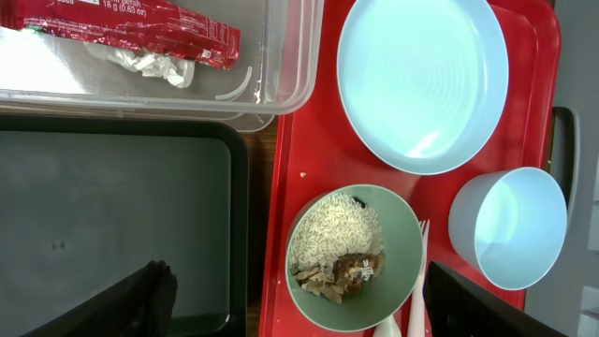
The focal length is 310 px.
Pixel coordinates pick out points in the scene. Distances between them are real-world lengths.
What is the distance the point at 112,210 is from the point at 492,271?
351mm

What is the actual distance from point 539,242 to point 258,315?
29.4 centimetres

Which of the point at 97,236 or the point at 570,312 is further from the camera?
the point at 570,312

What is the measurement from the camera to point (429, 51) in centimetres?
29.2

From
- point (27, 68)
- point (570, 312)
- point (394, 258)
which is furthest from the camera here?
point (570, 312)

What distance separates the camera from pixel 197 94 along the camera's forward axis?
234 millimetres

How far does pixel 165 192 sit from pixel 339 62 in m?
0.175

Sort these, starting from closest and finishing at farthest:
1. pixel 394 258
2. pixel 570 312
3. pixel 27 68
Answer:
pixel 27 68, pixel 394 258, pixel 570 312

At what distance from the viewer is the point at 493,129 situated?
0.973 feet

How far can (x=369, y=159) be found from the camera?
284mm

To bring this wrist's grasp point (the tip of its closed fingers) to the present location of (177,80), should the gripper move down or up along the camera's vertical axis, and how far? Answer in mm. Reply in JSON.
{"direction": "up", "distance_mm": 95}

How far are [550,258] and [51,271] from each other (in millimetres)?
439

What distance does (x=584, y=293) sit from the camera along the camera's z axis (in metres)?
0.313

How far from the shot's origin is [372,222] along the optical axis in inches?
11.07

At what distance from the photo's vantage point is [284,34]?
244 mm

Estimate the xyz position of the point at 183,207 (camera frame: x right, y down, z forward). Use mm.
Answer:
(-92, 30, 240)

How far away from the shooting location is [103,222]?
225 mm

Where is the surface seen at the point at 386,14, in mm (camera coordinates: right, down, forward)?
(78, -140, 272)

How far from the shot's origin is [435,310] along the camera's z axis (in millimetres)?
87

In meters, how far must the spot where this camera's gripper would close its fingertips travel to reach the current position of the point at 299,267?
0.165

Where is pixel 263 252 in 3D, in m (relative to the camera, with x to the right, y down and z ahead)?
(-0.032, 0.071, 0.263)

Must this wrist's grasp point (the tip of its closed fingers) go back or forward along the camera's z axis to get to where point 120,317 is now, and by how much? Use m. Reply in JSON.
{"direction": "back", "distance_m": 0.026}

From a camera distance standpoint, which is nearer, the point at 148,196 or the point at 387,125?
the point at 148,196

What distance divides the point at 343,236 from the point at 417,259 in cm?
6.6

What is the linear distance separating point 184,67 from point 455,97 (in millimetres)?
256

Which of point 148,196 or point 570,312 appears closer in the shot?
point 148,196

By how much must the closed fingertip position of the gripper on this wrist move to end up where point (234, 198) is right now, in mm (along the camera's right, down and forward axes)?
(-52, -10, 151)
